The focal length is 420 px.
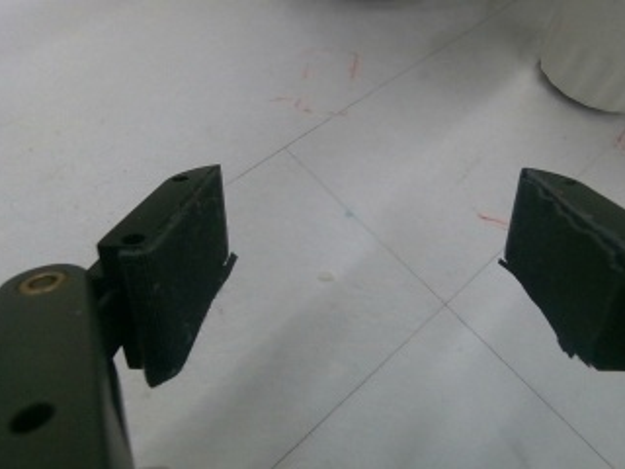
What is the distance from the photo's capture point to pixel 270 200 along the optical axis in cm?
16.8

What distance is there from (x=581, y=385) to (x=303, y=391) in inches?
3.53

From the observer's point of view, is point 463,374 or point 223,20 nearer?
point 463,374

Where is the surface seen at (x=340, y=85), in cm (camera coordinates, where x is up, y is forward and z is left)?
(7.0, 19.8, -1.4)

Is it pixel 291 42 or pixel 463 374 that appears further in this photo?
pixel 291 42

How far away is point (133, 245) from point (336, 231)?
0.093m

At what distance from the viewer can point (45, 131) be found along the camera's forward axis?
186 millimetres

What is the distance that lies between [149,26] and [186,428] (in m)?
0.195

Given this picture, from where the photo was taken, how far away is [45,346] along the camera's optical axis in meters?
0.063

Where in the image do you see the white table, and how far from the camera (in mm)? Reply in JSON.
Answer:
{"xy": [366, 294], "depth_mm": 148}

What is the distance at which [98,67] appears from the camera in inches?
8.11

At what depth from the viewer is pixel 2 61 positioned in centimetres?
20.8

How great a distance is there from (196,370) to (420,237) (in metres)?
0.091

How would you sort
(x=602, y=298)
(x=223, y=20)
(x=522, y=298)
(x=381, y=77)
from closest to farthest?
(x=602, y=298) < (x=522, y=298) < (x=381, y=77) < (x=223, y=20)

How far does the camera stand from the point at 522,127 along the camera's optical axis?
18.4 cm

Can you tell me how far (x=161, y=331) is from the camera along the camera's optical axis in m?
0.081

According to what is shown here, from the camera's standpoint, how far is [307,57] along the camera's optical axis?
8.18 inches

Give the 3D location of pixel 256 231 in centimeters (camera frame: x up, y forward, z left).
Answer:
(0.1, 16.1, 2.1)
